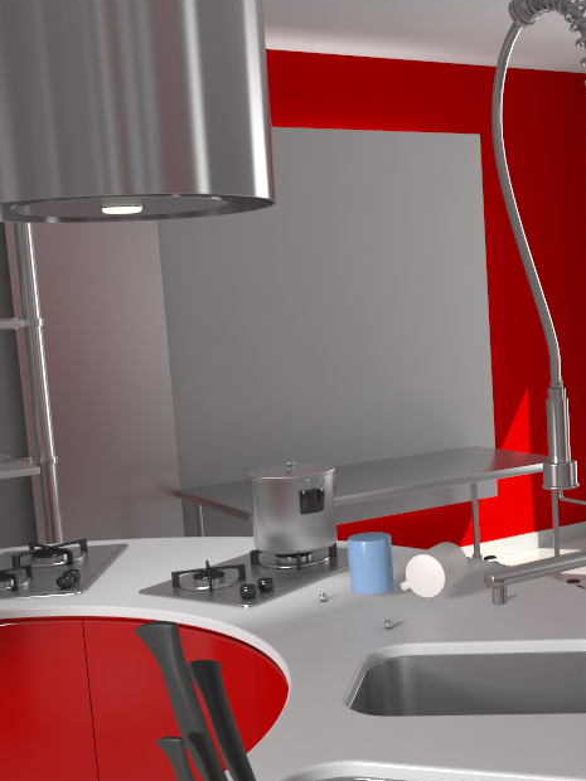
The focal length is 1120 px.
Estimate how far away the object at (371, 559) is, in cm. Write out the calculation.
Edges: (370, 532), (370, 594)
Actual span ≈ 11.6 cm
Span in pixels = 594 − 532 = 62 px
Distance from the camera = focal length × actual span / span in pixels = 1120 × 11.6 / 62 = 209.5 cm
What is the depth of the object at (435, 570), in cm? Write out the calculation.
Edges: (402, 587), (464, 553)
Actual span ≈ 13.1 cm
Span in pixels = √((464 − 402)² + (587 − 553)²) = 71 px
Distance from the camera = focal length × actual span / span in pixels = 1120 × 13.1 / 71 = 206.6 cm
